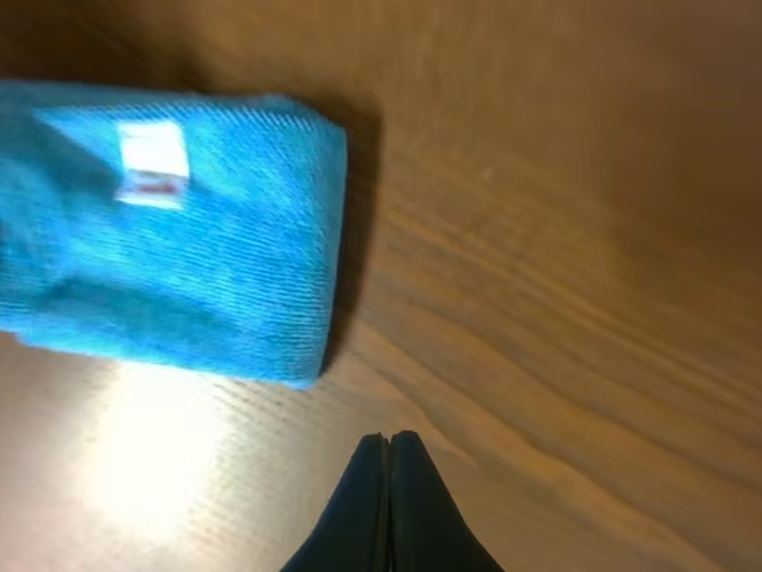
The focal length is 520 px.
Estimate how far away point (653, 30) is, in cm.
21.1
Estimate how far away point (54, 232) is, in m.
0.214
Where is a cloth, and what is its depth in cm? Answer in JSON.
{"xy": [191, 286], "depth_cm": 21.5}
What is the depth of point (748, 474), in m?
0.222
